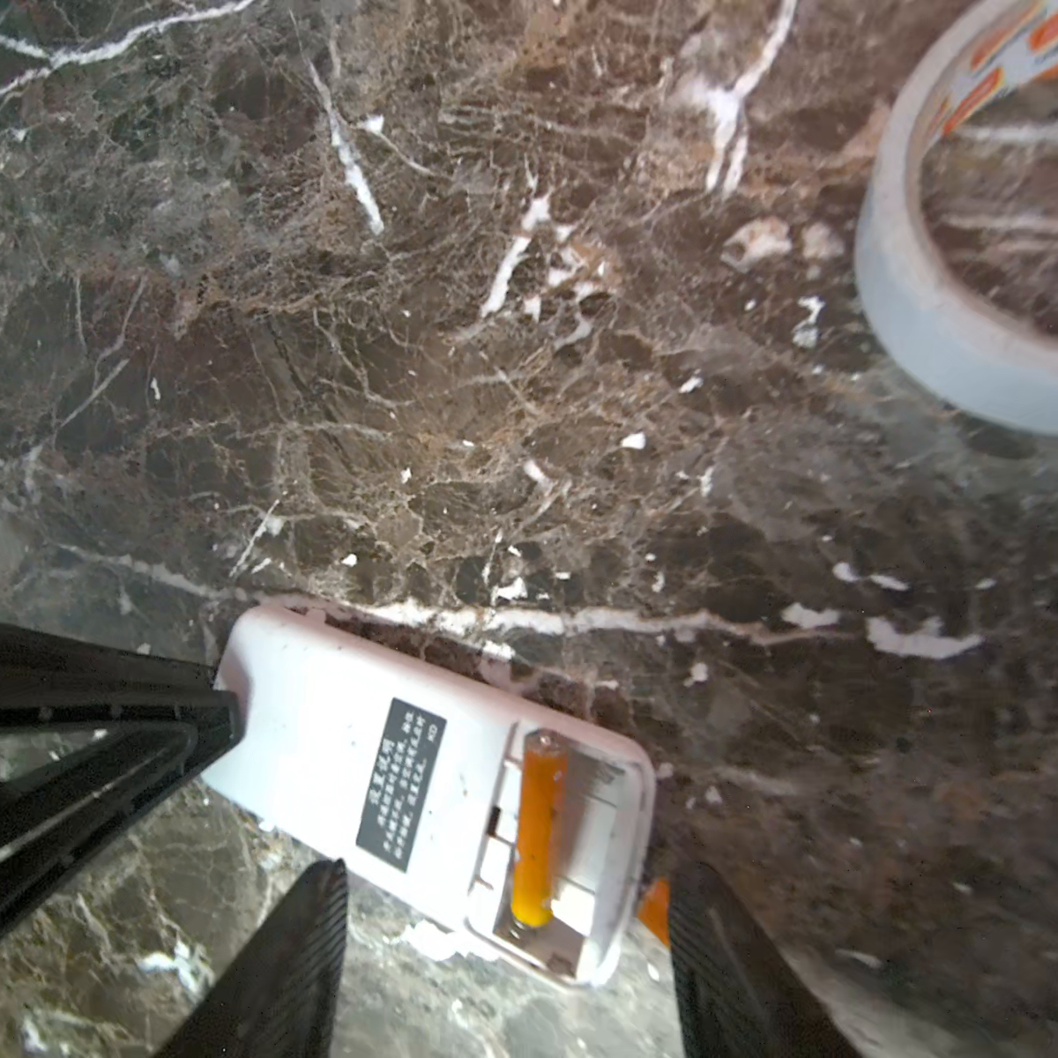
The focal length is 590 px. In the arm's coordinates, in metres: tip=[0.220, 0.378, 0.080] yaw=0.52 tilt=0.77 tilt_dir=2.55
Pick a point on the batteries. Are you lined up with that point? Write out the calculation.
Batteries: pixel (540, 825)
Going straight down, the gripper lands at: (576, 825)
Gap right in the picture ≈ -0.007 m
Gap up in the picture ≈ 0.000 m
Picture right, in the arm's axes = (cos(yaw), sin(yaw)) = (cos(0.52), sin(0.52)) = (0.868, 0.497)
Picture up, in the arm's axes = (-sin(yaw), cos(yaw)) = (-0.497, 0.868)
Move = gap right · picture right + gap up · picture up = -0.007 · (0.868, 0.497) + 0.000 · (-0.497, 0.868) = (-0.006, -0.003) m
Goal = tip + move = (0.220, 0.378) + (-0.006, -0.003) = (0.214, 0.375) m
Length of the move = √((-0.006)² + (-0.003)²) = 0.007 m
Lined up (within 0.02 m)? 0.007 < 0.02, so yes
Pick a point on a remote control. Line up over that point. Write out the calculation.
Remote control: pixel (361, 733)
Going straight down, the gripper lands at: (576, 825)
Gap right in the picture ≈ -0.058 m
Gap up in the picture ≈ 0.017 m
Picture right, in the arm's axes = (cos(yaw), sin(yaw)) = (cos(0.52), sin(0.52)) = (0.868, 0.497)
Picture up, in the arm's axes = (-sin(yaw), cos(yaw)) = (-0.497, 0.868)
Move = gap right · picture right + gap up · picture up = -0.058 · (0.868, 0.497) + 0.017 · (-0.497, 0.868) = (-0.059, -0.014) m
Goal = tip + move = (0.220, 0.378) + (-0.059, -0.014) = (0.161, 0.364) m
Length of the move = √((-0.059)² + (-0.014)²) = 0.061 m
Lined up before moving (within 0.02 m)? 0.061 ≥ 0.02, so no
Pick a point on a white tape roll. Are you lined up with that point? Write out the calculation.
White tape roll: pixel (948, 302)
Going straight down, the gripper lands at: (576, 825)
Gap right in the picture ≈ 0.082 m
Gap up in the picture ≈ 0.099 m
Picture right, in the arm's axes = (cos(yaw), sin(yaw)) = (cos(0.52), sin(0.52)) = (0.868, 0.497)
Picture up, in the arm's axes = (-sin(yaw), cos(yaw)) = (-0.497, 0.868)
Move = gap right · picture right + gap up · picture up = 0.082 · (0.868, 0.497) + 0.099 · (-0.497, 0.868) = (0.022, 0.127) m
Goal = tip + move = (0.220, 0.378) + (0.022, 0.127) = (0.242, 0.505) m
Length of the move = √(0.022² + 0.127²) = 0.129 m
Lined up (within 0.02 m)? 0.129 ≥ 0.02, so no
